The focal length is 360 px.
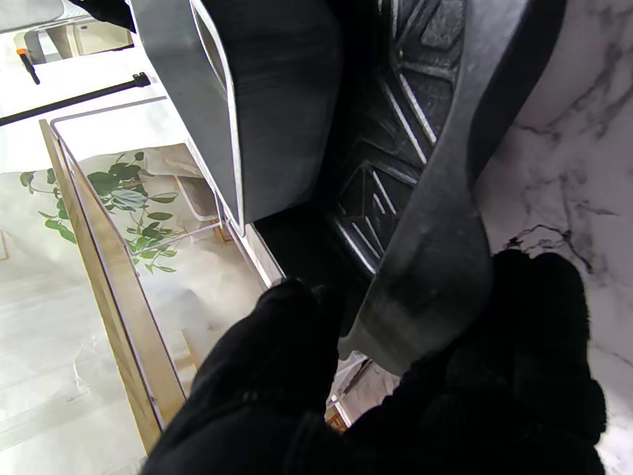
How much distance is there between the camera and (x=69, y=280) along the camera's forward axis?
873mm

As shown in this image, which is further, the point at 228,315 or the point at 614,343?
the point at 228,315

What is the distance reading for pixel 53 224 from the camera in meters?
0.937

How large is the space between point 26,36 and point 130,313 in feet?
4.758

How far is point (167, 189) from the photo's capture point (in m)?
1.043

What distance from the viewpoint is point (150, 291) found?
0.909m

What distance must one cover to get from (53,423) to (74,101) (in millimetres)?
794

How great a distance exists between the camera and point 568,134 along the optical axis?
0.364 ft

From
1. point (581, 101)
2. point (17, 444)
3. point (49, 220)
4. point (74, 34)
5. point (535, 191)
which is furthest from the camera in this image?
point (74, 34)

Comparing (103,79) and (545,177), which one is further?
(103,79)

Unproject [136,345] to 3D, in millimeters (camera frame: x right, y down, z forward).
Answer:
(-145, 88, 301)

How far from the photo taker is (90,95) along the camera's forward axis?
1.034 metres

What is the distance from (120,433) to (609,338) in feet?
2.713

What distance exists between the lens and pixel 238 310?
0.927 m

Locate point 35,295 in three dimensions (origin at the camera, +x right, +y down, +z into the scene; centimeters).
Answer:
(-61.2, 12.8, 83.2)

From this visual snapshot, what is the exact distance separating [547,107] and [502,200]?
0.129 feet

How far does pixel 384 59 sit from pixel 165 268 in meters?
0.889

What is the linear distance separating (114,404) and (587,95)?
874 mm

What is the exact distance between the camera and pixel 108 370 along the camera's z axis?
767 mm

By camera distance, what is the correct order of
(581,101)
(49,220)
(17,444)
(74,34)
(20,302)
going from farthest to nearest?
(74,34) → (49,220) → (20,302) → (17,444) → (581,101)

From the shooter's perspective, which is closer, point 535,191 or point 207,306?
point 535,191

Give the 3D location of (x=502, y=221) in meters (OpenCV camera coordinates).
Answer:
(0.078, -0.006, 0.146)

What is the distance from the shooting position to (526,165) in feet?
0.419
